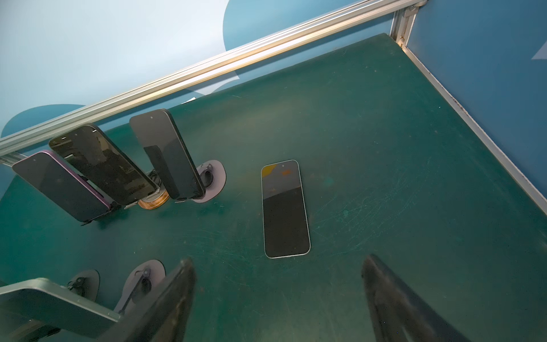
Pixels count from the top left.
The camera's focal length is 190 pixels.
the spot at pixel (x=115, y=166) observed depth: 12.9 inches.
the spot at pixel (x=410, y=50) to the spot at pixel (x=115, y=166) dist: 26.1 inches.
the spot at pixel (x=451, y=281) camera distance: 9.0 inches.
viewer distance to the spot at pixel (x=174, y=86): 18.4 inches.
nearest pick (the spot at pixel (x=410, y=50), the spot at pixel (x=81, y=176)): The spot at pixel (x=81, y=176).
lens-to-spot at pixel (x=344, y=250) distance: 10.7 inches.
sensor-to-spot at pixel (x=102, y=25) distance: 15.4 inches.
